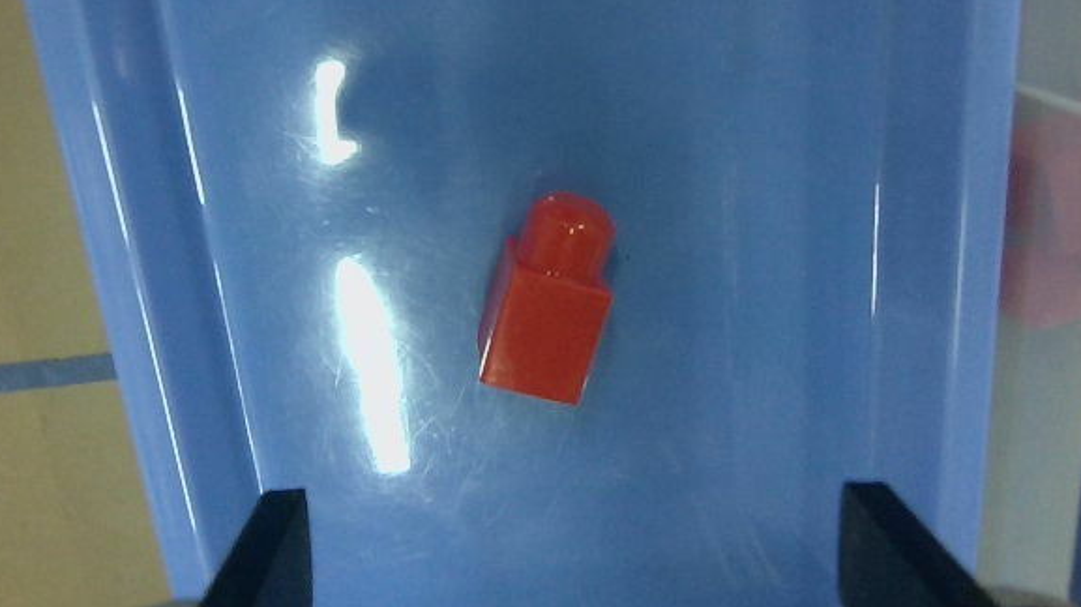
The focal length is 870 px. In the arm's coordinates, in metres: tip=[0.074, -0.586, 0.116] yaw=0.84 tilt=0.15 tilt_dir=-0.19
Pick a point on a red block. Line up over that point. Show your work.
Red block: pixel (547, 296)
Where the gripper would land: (521, 316)
Gap right in the picture ≈ 0.007 m
Gap up in the picture ≈ 0.005 m
Picture right, in the arm's axes = (cos(yaw), sin(yaw)) = (cos(0.84), sin(0.84)) = (0.667, 0.745)
Picture up, in the arm's axes = (-sin(yaw), cos(yaw)) = (-0.745, 0.667)
Move = gap right · picture right + gap up · picture up = 0.007 · (0.667, 0.745) + 0.005 · (-0.745, 0.667) = (0.001, 0.009) m
Goal = tip + move = (0.074, -0.586) + (0.001, 0.009) = (0.075, -0.577) m
Distance to move = √(0.001² + 0.009²) = 0.009 m
Lined up already (within 0.02 m)? 0.009 < 0.02, so yes
